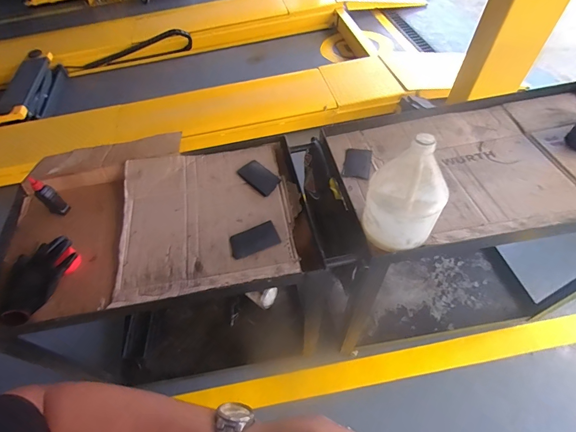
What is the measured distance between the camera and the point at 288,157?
3.065 ft

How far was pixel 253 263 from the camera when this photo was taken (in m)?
0.751

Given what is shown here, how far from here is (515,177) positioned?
893mm

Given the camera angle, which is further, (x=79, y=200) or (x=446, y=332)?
(x=446, y=332)

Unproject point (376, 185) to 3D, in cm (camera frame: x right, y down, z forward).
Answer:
(17.4, -6.1, 68.3)

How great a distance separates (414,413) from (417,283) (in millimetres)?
501

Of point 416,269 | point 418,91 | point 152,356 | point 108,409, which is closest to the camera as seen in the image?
point 108,409

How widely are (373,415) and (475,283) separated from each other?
2.268 ft

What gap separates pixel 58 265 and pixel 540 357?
5.473ft

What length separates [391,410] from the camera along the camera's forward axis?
1286 mm

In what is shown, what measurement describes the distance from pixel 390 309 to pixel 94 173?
1.225m

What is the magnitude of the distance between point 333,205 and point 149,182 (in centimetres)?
51.3

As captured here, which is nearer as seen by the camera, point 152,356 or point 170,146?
point 170,146

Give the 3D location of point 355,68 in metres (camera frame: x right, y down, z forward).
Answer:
(0.430, -0.963, 2.196)

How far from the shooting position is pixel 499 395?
4.211 ft

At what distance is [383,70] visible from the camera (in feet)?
7.225

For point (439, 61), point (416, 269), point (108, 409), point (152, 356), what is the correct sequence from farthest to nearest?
point (439, 61) > point (416, 269) > point (152, 356) > point (108, 409)

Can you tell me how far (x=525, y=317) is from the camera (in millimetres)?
1398

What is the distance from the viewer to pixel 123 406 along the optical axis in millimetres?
319

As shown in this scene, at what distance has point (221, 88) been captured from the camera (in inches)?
84.74

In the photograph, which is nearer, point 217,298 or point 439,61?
point 217,298

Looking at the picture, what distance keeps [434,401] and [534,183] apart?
0.876m

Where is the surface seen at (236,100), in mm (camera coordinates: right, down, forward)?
(-341, -750, 2093)
